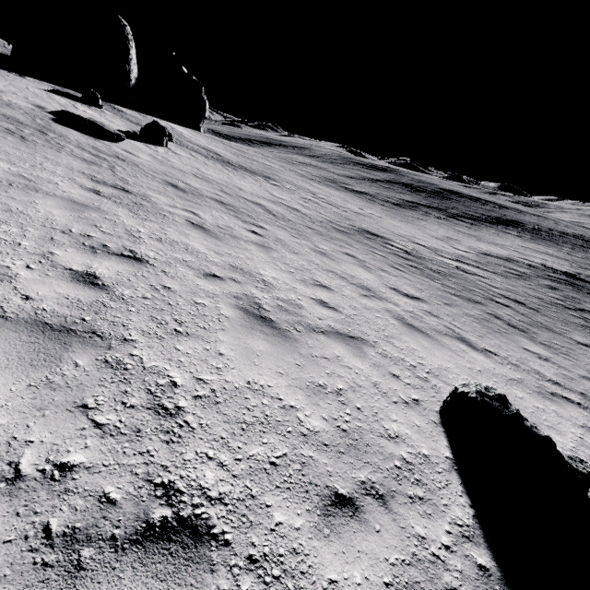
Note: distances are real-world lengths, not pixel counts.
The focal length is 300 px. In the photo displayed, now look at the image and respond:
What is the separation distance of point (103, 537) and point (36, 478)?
0.59 m

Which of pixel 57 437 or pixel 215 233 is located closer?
pixel 57 437

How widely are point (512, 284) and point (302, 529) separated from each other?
20173 millimetres

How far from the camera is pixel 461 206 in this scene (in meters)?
46.3

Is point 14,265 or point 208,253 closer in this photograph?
point 14,265

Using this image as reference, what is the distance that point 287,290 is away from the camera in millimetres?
6223

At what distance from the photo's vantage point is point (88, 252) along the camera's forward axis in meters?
4.51

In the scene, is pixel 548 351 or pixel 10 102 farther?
pixel 10 102

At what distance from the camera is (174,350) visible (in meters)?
3.40

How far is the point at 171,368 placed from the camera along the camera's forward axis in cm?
314

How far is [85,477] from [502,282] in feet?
67.7

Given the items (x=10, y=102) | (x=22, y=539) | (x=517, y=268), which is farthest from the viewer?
(x=517, y=268)

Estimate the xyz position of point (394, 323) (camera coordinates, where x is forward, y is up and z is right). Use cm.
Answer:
(694, -66, 233)

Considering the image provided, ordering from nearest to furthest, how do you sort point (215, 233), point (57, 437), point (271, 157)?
1. point (57, 437)
2. point (215, 233)
3. point (271, 157)

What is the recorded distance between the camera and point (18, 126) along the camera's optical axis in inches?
353

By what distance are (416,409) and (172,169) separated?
45.3ft

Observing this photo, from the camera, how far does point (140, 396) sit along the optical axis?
2705mm

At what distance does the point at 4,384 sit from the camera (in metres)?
2.32

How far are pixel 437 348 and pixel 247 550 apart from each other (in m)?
5.80

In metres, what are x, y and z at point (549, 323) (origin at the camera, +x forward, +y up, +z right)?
(12.73, -1.21, 11.00)

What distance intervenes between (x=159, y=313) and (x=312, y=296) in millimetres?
3377

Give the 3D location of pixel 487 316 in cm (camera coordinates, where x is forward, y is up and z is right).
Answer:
(1070, -79, 697)

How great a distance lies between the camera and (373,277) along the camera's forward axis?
33.1 ft
